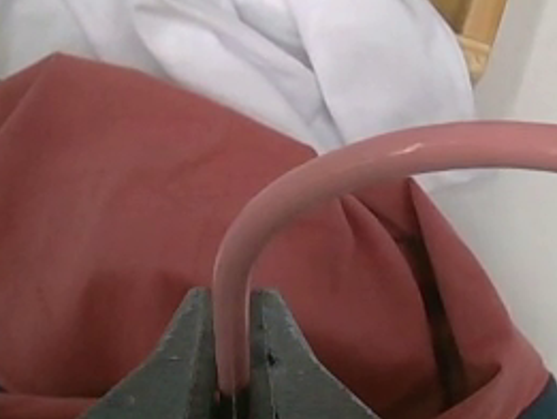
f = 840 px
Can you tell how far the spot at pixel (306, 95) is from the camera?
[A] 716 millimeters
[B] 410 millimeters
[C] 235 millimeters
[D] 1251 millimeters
[B]
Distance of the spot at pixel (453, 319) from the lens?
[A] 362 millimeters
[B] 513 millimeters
[A]
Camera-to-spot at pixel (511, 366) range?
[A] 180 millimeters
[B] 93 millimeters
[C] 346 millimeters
[C]
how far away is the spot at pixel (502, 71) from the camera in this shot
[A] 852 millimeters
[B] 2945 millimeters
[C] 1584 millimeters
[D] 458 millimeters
[D]
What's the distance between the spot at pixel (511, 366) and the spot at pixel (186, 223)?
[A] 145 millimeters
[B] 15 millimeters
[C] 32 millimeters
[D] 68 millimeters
[A]
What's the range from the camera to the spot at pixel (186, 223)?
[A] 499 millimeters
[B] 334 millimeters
[B]
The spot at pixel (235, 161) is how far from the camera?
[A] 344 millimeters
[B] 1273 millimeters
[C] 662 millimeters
[A]
